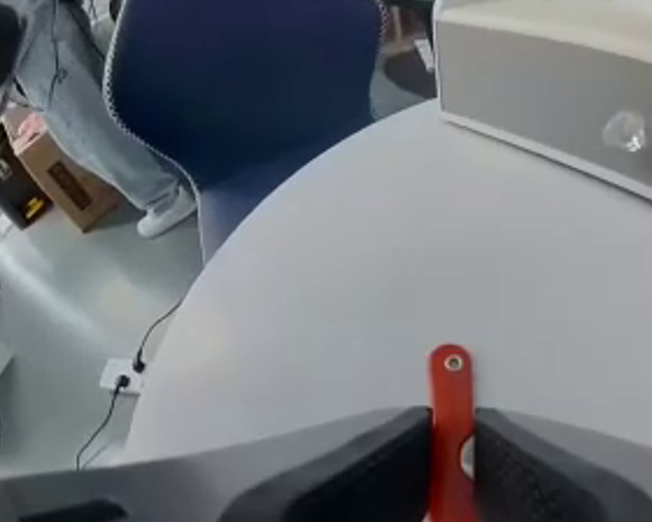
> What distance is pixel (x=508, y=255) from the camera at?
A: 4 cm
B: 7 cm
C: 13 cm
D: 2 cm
C
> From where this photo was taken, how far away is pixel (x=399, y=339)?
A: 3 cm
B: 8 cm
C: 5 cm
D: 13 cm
D
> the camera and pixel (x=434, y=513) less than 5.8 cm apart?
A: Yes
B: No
B
